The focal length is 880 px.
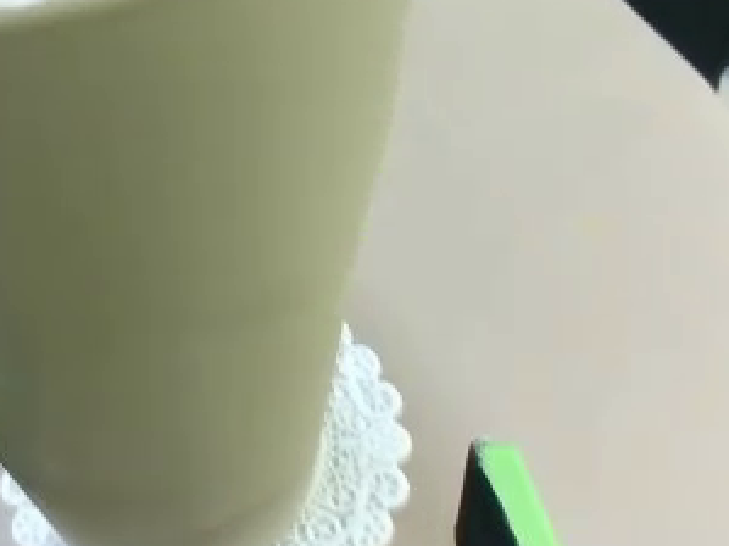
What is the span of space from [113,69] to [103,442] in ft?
0.212

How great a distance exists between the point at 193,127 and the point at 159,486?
0.244ft

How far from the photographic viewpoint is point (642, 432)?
215mm

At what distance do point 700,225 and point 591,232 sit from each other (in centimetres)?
3.8

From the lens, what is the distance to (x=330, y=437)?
21.0 cm

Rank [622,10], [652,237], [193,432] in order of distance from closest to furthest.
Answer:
[193,432], [652,237], [622,10]

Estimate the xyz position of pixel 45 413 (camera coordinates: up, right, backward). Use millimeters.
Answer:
(-18, -40, -105)

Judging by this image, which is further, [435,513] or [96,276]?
[435,513]

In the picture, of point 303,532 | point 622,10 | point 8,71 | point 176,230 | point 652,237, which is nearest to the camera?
point 8,71

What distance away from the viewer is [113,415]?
10.7cm

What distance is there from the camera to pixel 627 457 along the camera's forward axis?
0.692ft

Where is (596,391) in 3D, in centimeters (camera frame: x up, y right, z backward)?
(-3.0, 6.0, -22.2)

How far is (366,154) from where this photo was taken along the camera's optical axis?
0.100 m

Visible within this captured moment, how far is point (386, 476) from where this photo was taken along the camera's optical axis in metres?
0.204

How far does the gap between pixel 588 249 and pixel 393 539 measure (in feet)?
0.341

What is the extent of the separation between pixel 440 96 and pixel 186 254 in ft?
0.709

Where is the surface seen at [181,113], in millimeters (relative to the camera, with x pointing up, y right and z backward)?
(13, -15, -69)

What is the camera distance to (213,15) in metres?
0.064

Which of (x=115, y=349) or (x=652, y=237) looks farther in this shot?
(x=652, y=237)

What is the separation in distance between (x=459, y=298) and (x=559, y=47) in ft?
0.399

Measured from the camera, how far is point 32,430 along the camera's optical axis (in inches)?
4.37

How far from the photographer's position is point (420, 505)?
20.1 cm
